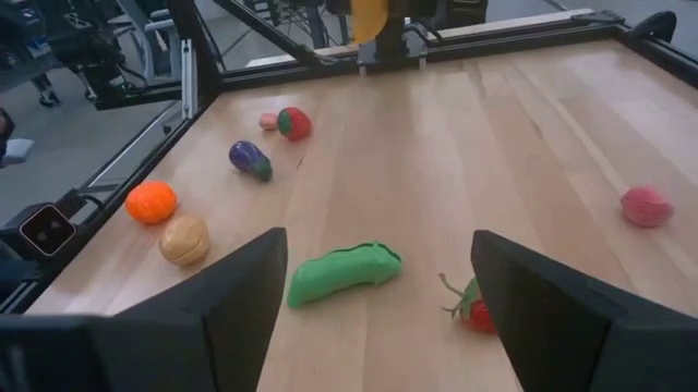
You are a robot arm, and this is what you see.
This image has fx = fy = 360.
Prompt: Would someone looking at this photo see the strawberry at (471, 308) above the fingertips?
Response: no

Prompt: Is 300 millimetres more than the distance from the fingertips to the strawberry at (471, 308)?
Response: yes

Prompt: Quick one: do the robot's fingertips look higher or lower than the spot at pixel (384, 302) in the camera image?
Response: higher

